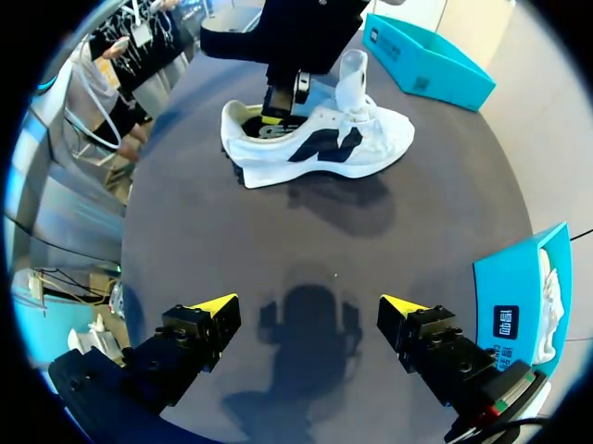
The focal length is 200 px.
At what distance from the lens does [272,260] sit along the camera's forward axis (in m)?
0.250

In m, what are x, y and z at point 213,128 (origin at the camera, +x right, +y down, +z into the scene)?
(-0.190, -0.197, 0.316)

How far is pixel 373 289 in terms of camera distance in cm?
23.9

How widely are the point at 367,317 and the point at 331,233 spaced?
0.408 ft

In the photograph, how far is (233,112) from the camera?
0.186 metres

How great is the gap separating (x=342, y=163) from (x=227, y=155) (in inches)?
7.47

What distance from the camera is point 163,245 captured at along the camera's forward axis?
25.4cm

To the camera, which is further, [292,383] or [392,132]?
[392,132]

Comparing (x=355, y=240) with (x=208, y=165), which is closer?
(x=355, y=240)

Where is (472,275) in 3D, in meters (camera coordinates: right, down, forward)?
(0.276, 0.081, 0.239)

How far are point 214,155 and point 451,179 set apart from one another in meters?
0.434

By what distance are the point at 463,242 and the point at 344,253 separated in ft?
0.708

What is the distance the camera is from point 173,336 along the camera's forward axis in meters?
0.055

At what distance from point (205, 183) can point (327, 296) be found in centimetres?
25.6

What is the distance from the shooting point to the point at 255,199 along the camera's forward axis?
27.4 cm

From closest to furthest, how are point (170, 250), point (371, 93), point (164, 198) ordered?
point (170, 250), point (164, 198), point (371, 93)

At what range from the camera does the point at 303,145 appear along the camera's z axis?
21.5cm

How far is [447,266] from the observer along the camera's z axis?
24.5 cm

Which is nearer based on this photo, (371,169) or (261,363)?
(261,363)

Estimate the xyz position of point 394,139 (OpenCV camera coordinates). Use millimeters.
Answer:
(122, -128, 243)

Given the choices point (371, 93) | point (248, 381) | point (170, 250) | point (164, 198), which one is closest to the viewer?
point (248, 381)

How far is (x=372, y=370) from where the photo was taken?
0.207 metres

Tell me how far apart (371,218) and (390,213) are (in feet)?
0.108
